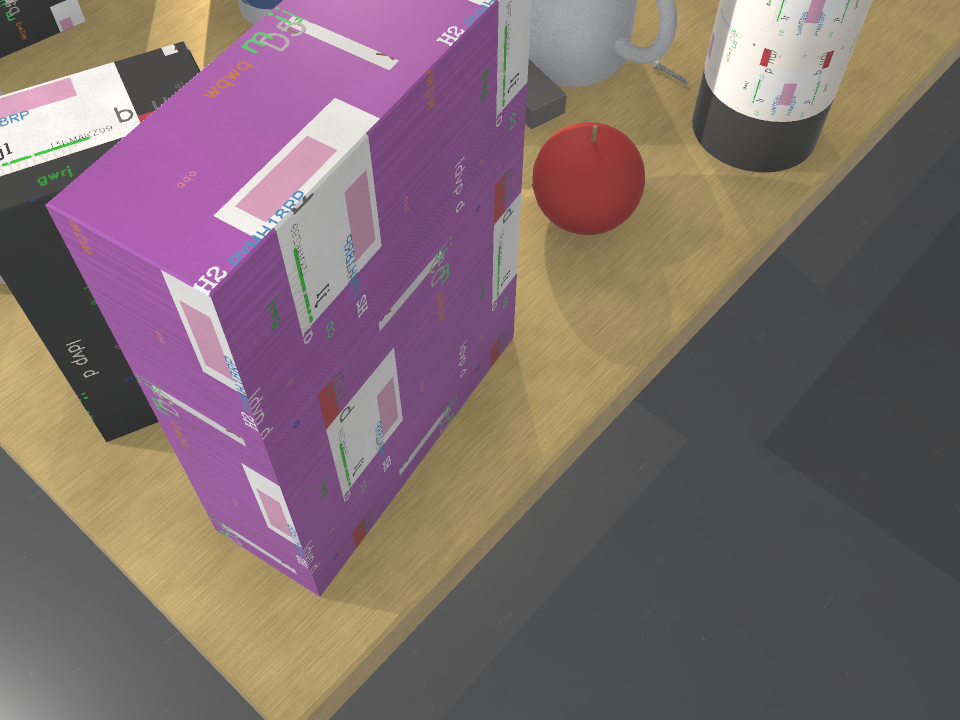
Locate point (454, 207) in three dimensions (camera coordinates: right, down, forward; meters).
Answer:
(-0.010, -0.057, 0.379)

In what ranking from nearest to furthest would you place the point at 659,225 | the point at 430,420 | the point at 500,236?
1. the point at 500,236
2. the point at 430,420
3. the point at 659,225

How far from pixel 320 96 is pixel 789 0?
0.295m

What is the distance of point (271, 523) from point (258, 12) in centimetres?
39.1

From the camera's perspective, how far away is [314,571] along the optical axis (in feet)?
1.405

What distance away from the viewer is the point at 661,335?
0.530m

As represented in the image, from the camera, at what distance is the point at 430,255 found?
0.380 meters

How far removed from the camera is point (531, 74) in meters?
0.617

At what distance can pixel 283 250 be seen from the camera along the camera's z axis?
0.937ft

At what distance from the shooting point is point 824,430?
136.2 centimetres

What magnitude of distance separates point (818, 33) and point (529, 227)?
0.590 feet

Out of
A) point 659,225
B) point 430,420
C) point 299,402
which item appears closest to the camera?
point 299,402

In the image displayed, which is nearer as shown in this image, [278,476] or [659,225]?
[278,476]

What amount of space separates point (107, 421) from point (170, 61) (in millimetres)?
175

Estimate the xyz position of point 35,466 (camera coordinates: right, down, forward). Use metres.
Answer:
(-0.214, 0.051, 0.486)

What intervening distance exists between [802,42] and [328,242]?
32.3 centimetres

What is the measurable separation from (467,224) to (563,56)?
260 mm

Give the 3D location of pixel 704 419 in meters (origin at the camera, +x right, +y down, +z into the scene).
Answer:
(0.305, 0.081, 1.371)

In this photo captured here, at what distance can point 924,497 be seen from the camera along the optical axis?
1.308 m

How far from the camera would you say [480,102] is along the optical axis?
0.356 metres

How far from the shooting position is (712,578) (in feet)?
4.088

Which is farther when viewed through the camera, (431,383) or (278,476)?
(431,383)
